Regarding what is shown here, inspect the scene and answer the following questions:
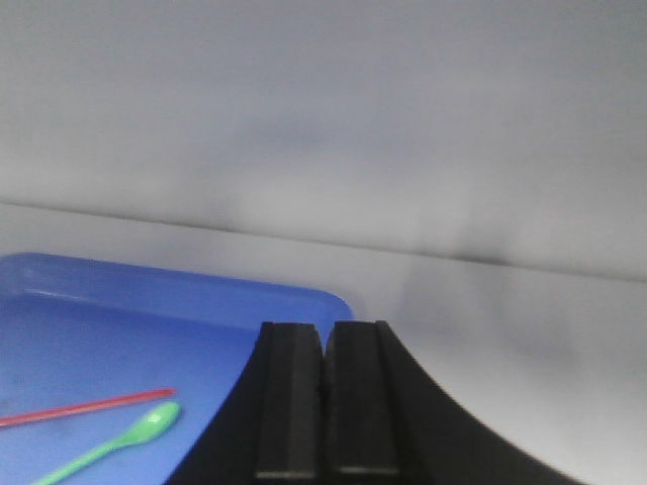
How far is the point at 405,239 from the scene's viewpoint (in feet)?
1.63

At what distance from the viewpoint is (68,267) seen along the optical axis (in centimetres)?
43.0

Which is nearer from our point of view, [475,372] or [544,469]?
[544,469]

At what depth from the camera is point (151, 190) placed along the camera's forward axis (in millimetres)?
567

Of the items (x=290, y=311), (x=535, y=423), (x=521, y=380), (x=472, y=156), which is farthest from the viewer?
(x=472, y=156)

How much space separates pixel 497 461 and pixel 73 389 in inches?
13.29

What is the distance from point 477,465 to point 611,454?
0.919ft

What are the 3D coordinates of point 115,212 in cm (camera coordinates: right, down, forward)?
(-24.6, -1.5, 59.6)

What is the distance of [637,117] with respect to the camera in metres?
0.39

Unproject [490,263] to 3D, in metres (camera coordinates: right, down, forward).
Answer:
(0.161, 0.036, 0.480)

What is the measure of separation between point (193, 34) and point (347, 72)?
153mm

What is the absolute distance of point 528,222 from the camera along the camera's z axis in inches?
17.80

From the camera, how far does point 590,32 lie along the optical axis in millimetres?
377

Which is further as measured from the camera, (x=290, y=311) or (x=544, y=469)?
(x=290, y=311)

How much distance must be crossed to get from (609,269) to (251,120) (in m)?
0.36

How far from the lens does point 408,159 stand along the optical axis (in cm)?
46.0

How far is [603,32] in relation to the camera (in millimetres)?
375

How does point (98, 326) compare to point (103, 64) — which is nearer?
point (98, 326)

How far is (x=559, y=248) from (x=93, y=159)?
498 millimetres

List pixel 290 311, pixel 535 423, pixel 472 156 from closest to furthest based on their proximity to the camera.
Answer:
pixel 535 423 < pixel 290 311 < pixel 472 156

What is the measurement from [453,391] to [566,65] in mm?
263

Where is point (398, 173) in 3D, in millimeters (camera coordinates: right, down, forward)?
(72, -49, 470)

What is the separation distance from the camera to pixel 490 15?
0.39 metres
